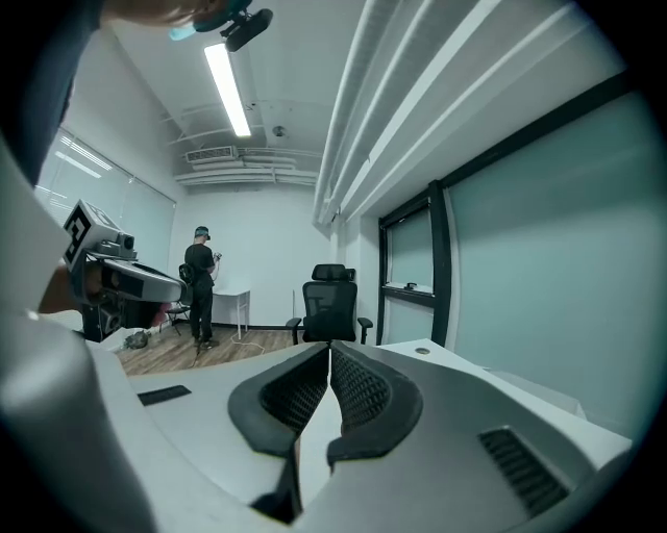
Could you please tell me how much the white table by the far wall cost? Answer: Sorry, the photo can't show that.
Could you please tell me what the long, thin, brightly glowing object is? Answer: A ceiling light.
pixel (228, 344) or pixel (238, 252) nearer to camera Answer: pixel (228, 344)
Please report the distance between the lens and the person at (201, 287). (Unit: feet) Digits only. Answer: 5.5
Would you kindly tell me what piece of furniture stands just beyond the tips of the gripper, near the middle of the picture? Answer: A black office chair.
